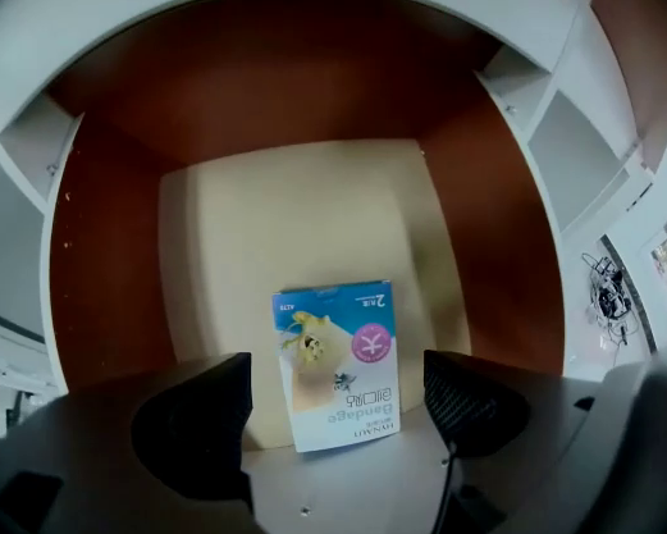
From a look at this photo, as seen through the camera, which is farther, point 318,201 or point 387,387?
point 318,201

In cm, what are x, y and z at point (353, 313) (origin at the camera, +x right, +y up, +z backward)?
(1.5, -3.5, -14.2)

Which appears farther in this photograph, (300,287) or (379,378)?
(300,287)

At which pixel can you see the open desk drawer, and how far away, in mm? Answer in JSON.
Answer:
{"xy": [293, 231], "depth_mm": 173}

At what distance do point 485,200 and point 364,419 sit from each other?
205mm

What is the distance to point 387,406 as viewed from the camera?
5.53 inches

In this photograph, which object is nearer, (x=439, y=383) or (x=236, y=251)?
(x=439, y=383)

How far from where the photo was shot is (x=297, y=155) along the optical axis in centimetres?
17.8

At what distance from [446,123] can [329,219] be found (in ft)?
0.466

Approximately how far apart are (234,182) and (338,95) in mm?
124

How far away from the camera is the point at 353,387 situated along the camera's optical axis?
139 mm

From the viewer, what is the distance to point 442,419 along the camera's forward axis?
0.075 metres

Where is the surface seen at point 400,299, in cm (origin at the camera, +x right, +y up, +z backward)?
(6.3, -3.1, -17.5)

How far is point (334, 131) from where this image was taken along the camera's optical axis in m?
0.169

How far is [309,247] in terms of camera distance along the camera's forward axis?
0.567 feet

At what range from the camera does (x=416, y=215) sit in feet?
0.588

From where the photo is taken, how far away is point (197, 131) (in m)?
0.131

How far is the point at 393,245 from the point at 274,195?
0.123 metres
